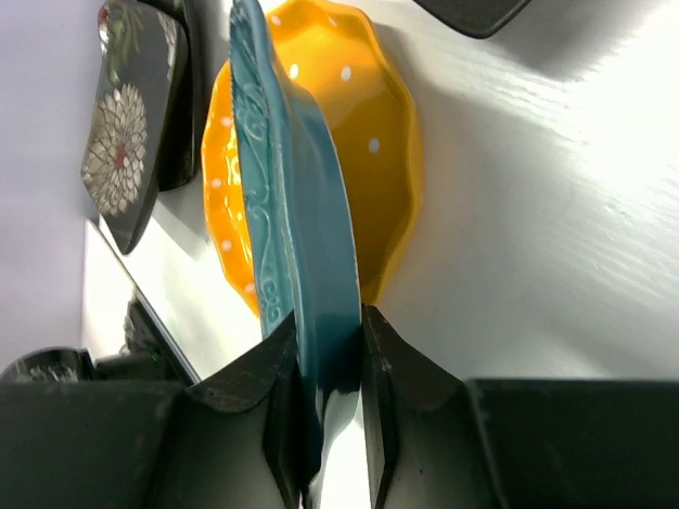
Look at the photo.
Would you say the point at (14, 100) is behind the point at (206, 129), depth-wise, from the camera's view?
=> Yes
Can you tell me which is farther away, the point at (63, 170) or the point at (432, 80)?
=> point at (63, 170)
Would the point at (610, 259) be more than 8 centimetres from the camera in this shot?
=> Yes
Hey, which is nearer the camera, the point at (593, 198) or the point at (223, 163)?
=> point at (593, 198)
Report the point-to-point distance between the point at (610, 259) and the point at (206, 129). [cm] No need to be exact. Just the number.
=> 27
The point at (223, 163) is how far from the point at (63, 170)? [cm] No need to be exact. Just the number.
=> 38
